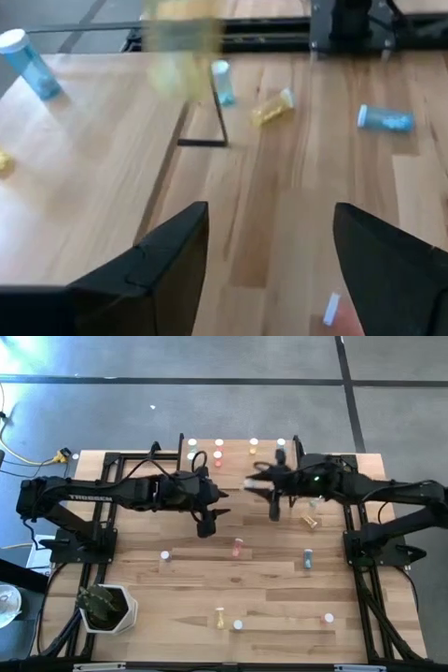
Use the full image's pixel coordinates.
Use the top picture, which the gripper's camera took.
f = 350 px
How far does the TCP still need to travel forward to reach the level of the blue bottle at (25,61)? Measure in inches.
8.5 inches

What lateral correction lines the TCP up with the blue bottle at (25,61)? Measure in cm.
left by 20.6 centimeters

